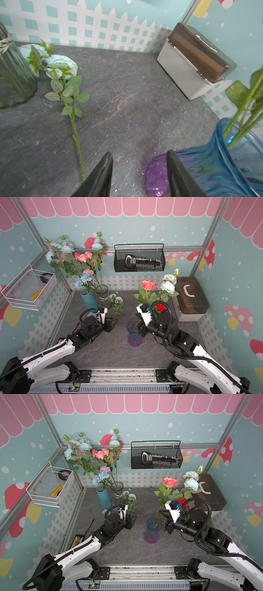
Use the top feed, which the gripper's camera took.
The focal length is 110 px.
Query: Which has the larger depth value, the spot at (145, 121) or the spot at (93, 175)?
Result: spot at (145, 121)
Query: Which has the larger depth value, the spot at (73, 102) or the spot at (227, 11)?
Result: spot at (227, 11)
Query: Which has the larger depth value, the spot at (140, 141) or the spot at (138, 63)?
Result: spot at (138, 63)
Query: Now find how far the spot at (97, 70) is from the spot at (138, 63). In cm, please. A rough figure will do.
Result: 23
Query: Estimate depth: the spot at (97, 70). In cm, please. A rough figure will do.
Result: 43
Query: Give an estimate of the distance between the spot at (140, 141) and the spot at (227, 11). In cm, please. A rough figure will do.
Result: 71
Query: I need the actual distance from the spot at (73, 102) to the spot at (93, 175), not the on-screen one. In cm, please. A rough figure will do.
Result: 29
